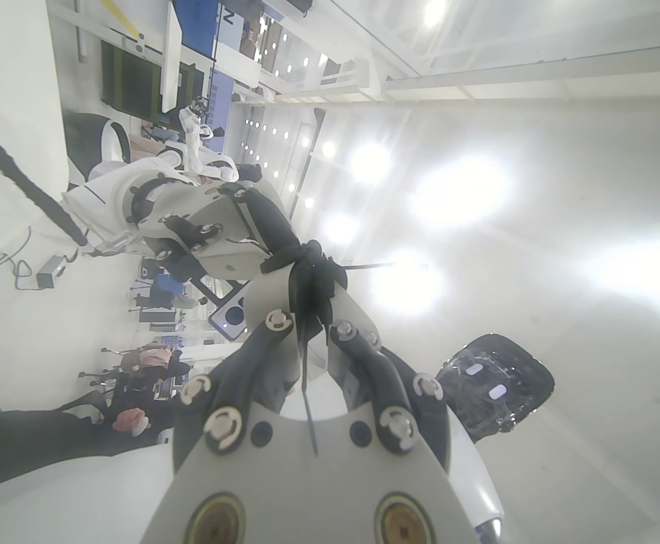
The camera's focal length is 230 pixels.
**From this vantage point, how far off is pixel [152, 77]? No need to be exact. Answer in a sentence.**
The camera's distance to pixel [152, 77] comes out to 7 ft.

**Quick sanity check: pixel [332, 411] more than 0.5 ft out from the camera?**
yep

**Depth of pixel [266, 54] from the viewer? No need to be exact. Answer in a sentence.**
Pixel [266, 54] is at a depth of 19 ft.

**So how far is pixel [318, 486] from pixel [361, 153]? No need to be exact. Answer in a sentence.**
The distance separating pixel [318, 486] and pixel [361, 153] is roughly 19 ft.

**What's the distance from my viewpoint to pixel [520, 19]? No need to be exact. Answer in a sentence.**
The image puts pixel [520, 19] at a depth of 11 ft.

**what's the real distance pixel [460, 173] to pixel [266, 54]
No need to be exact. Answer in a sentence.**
Taking depth into account, pixel [460, 173] and pixel [266, 54] are 18 ft apart.

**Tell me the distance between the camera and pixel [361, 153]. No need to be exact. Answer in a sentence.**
The z-distance from the camera to pixel [361, 153] is 16 ft.

